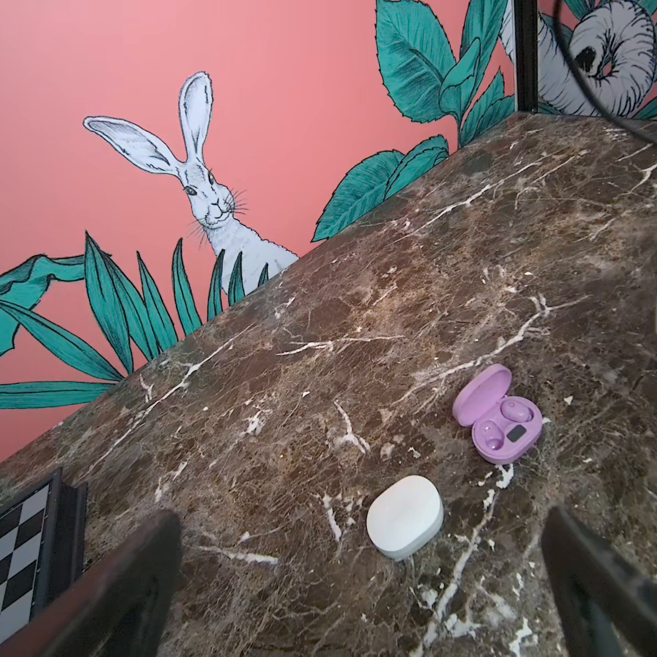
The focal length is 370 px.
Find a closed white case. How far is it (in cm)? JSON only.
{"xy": [404, 518], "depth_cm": 27.2}
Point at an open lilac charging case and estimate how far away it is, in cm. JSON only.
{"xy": [497, 418], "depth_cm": 30.7}
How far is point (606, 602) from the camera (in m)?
0.072
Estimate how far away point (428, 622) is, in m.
0.246
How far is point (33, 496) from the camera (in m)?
0.398
